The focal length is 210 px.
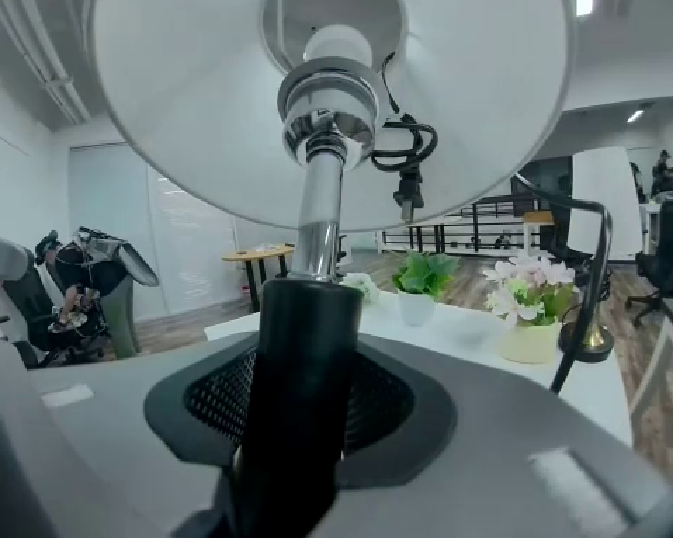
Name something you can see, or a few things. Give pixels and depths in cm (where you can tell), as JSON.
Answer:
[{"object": "black stem", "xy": [301, 396], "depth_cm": 7.7}, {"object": "flower pot", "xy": [536, 322]}, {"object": "shade", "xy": [197, 58]}]

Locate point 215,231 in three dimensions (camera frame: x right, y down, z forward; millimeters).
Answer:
(-1639, -477, 2567)

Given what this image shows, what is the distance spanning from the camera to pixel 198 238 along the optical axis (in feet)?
7.95

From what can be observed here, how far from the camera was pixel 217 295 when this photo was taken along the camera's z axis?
2.68 m

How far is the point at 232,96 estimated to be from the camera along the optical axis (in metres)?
0.10

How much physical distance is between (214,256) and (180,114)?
9.660 feet

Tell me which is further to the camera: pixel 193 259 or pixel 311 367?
pixel 193 259

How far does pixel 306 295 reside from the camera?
7.6 cm

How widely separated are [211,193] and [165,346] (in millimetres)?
2290

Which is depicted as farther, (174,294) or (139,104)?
(174,294)

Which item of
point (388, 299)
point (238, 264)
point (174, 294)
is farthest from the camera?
point (238, 264)

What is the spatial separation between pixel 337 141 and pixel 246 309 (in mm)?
2739

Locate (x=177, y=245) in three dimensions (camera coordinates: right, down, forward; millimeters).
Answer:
(-2000, -236, 2244)

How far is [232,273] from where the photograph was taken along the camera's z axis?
2.79 m

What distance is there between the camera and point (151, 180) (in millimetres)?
1883

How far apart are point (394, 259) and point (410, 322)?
367.6 centimetres

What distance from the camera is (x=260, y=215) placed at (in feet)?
0.50

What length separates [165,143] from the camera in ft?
0.32
